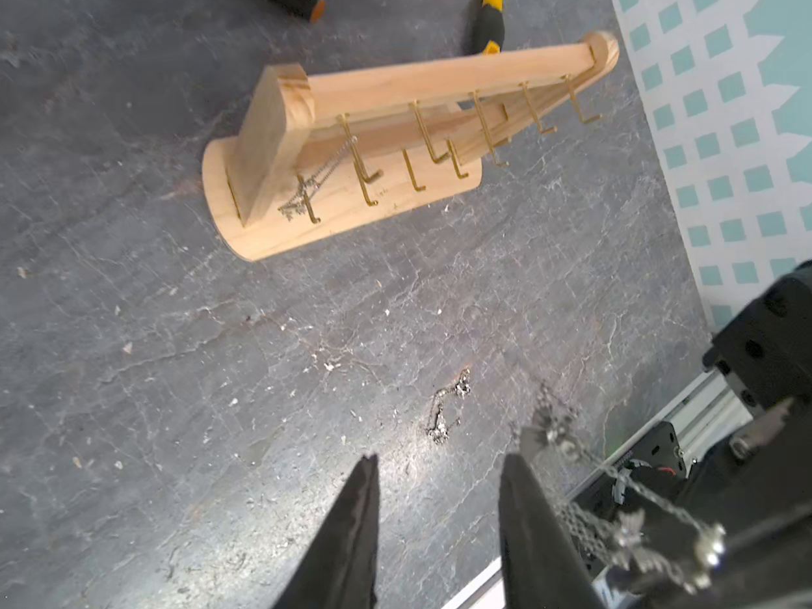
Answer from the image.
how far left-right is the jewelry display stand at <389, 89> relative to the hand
Should be 1 in left.
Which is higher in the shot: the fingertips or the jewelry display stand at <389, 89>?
The jewelry display stand at <389, 89> is higher in the shot.
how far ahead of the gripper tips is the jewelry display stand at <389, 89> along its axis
6 in in the pointing direction.
